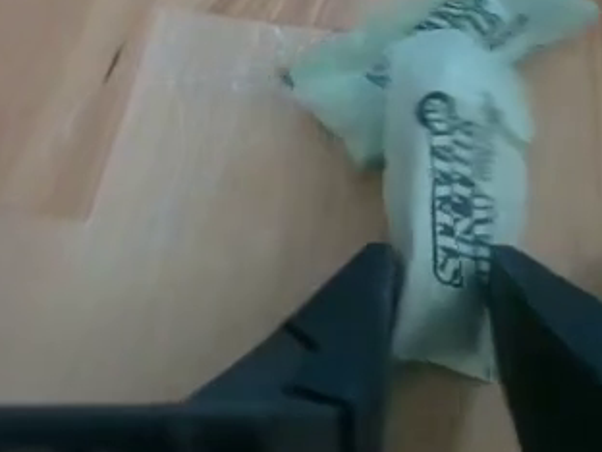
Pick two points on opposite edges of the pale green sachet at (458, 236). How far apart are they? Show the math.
Physical span ≈ 5.5 cm
Edge pixels: (458, 33), (458, 371)
Span in pixels = 371 - 33 = 338 px
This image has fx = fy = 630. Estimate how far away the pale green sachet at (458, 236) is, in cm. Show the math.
Distance from the camera = focal length * physical span / span in pixels = 630 * 5.5 / 338 = 10.3 cm
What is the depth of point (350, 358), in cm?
6.7
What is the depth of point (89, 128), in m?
0.108
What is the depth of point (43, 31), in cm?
11.5
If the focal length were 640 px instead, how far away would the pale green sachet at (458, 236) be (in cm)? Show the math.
Distance from the camera = focal length * physical span / span in pixels = 640 * 5.5 / 338 = 10.4 cm
